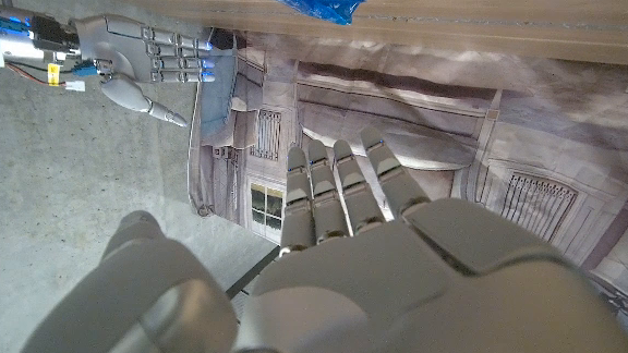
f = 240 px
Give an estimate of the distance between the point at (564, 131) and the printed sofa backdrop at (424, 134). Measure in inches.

11.6 inches

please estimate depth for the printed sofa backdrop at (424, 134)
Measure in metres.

0.711 metres

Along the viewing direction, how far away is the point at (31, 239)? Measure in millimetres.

749 millimetres

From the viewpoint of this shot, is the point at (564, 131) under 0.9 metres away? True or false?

true

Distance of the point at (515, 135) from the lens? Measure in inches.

25.3 inches

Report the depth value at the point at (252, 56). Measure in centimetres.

99.0 centimetres

